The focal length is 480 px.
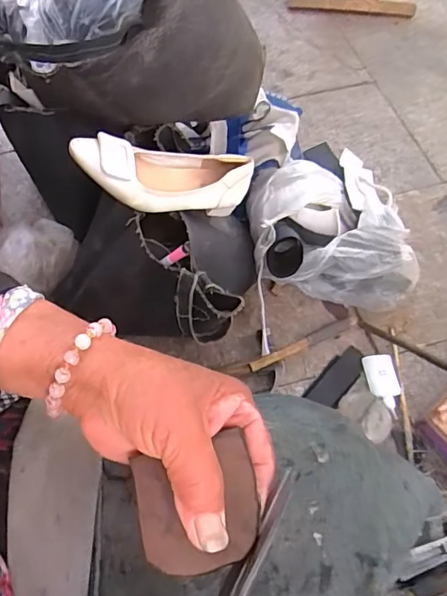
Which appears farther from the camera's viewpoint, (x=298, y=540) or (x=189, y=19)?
(x=189, y=19)

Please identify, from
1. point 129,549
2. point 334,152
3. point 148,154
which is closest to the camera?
point 129,549

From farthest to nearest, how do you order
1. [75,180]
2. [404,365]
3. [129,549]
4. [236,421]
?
[404,365] → [75,180] → [129,549] → [236,421]

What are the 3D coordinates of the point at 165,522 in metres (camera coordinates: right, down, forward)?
(-0.029, 0.110, 0.234)

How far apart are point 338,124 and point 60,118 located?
22.39 inches

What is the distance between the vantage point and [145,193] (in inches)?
22.01

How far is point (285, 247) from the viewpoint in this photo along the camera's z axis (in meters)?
0.739

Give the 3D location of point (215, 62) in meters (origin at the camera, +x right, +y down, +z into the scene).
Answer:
(-0.011, -0.288, 0.579)

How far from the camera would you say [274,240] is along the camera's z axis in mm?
684

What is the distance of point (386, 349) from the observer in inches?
31.22

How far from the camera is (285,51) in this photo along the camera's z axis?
1039 millimetres

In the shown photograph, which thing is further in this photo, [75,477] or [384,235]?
[384,235]

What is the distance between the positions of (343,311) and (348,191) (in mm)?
196

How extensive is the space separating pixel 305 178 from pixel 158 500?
24.19 inches

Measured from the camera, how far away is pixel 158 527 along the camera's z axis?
23.3cm

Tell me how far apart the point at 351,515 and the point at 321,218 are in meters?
0.494

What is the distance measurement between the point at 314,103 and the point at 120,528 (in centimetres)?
92.0

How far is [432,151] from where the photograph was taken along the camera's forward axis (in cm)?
95.7

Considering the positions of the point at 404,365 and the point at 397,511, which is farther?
the point at 404,365

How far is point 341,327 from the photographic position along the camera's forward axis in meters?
0.796

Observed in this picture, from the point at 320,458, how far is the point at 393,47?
102.1cm

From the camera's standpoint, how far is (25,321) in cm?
24.6

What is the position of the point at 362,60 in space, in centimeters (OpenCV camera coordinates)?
(28.6, -49.6, 102.6)
